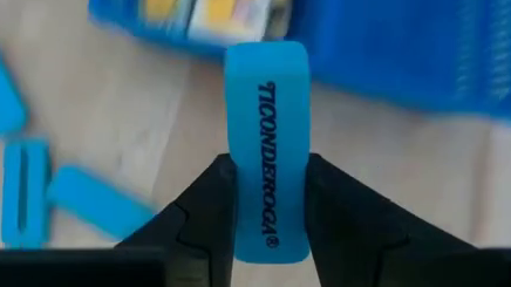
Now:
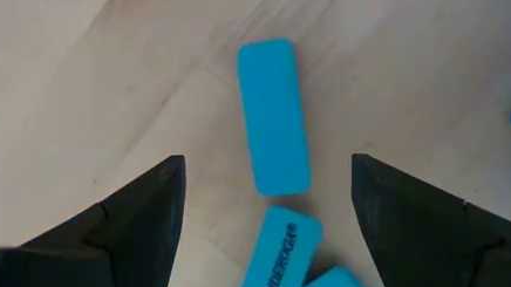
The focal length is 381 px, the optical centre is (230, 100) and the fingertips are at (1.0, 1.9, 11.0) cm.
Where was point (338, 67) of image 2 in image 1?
[31, 51]
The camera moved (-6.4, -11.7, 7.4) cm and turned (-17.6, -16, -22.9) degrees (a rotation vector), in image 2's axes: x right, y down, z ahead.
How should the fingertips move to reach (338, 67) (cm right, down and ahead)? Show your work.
Match in image 1: (31, 51)
Lens distortion: small
Without the rotation = (31, 51) rotated by (17.6, 16, 22.9) degrees = (193, -121)
Disparity in y = -121 − 67 = -188 px
Pixels from centre = -121 − 100 = -221 px
Depth = (focal length × move down − pixels from centre × move ahead) ÷ disparity = (381 × (-11.7) − (-221) × 7.4) ÷ (-188) = (-4457.7 − (-1635.4)) ÷ (-188) = -2822.3 ÷ (-188) = 15.0 cm
Right of the camera = (x − centre x) × depth ÷ focal length = (338 − 230) × 15.0 ÷ 381 = 4.3 cm
Down from the camera = (y − centre y) × depth ÷ focal length = (67 − 100) × 15.0 ÷ 381 = -1.3 cm
From the fingertips = (right, down, depth) − fingertips = (4.3, -1.3, 15.0) − (1.0, 1.9, 11.0) = (3.3, -3.2, 4.0) cm
If I closed now, would that point be between the fingertips? no
